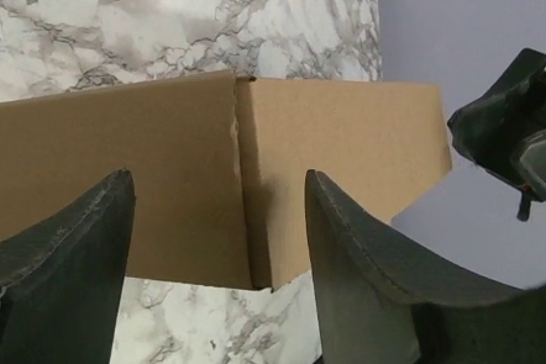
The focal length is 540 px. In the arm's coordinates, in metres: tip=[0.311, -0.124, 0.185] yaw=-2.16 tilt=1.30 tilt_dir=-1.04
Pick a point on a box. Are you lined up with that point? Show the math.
Box: at (218, 137)
Going straight down, the gripper lands at: (211, 181)
Offset right in the image ≈ -0.003 m
Offset up in the image ≈ 0.011 m
Image right, in the arm's axes = (cos(yaw), sin(yaw)) = (cos(-2.16), sin(-2.16)) = (-0.556, -0.831)
Image up, in the arm's axes = (-sin(yaw), cos(yaw)) = (0.831, -0.556)
Move = offset right · image right + offset up · image up = -0.003 · (-0.556, -0.831) + 0.011 · (0.831, -0.556) = (0.011, -0.004) m
Target = tip + move = (0.311, -0.124) + (0.011, -0.004) = (0.322, -0.128) m
Length of the move = √(0.011² + (-0.004)²) = 0.012 m
Lined up (within 0.02 m)? 0.012 < 0.02, so yes
